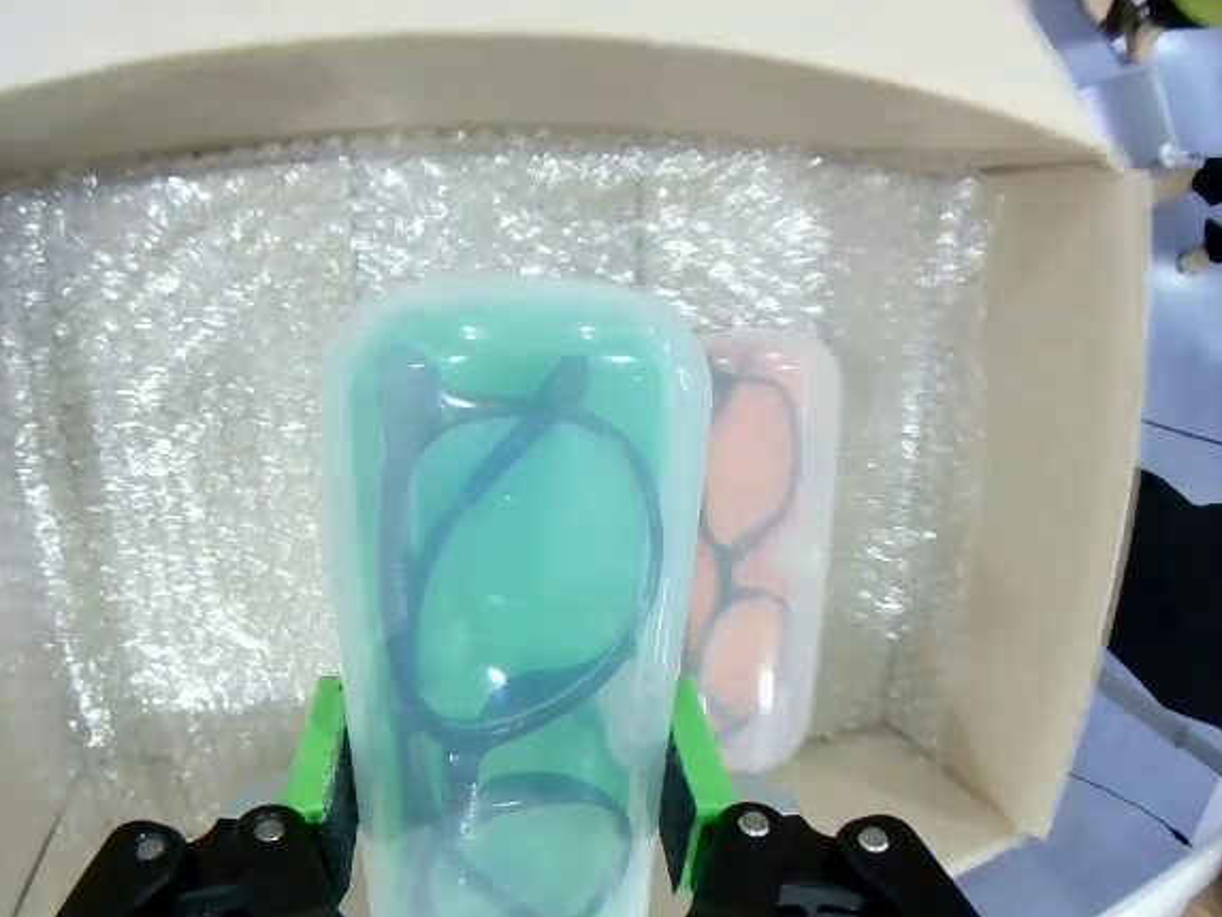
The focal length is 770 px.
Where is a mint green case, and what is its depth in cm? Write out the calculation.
Location: (508, 551)
Opposite edges: (337, 630), (681, 637)
Apparent span = √((681 − 337)² + (637 − 630)²) = 344 px
Real span ≈ 5.4 cm
Depth = focal length × real span ÷ apparent span = 770 × 5.4 ÷ 344 = 12.1 cm
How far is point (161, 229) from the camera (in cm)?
20.1
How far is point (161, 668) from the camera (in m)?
0.244
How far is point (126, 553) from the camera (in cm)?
23.0
